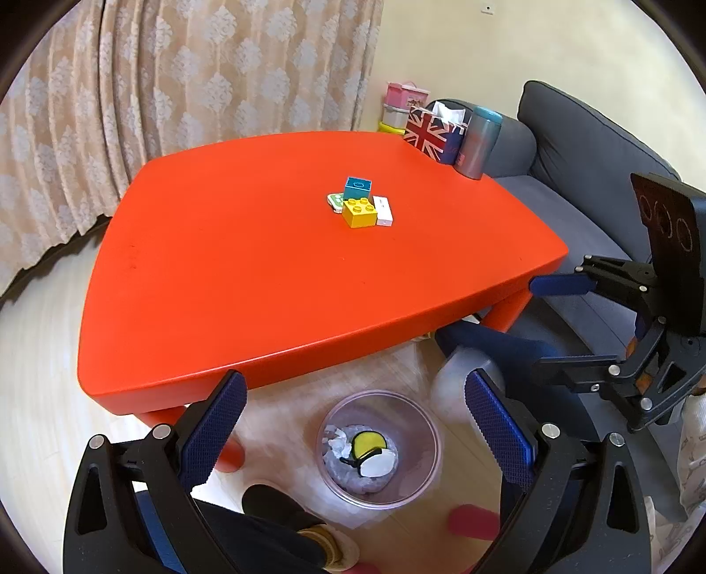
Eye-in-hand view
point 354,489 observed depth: 454 millimetres
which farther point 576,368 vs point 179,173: Point 179,173
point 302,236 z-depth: 278 millimetres
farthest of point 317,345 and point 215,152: Point 215,152
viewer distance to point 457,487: 518 millimetres
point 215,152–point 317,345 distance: 453 millimetres
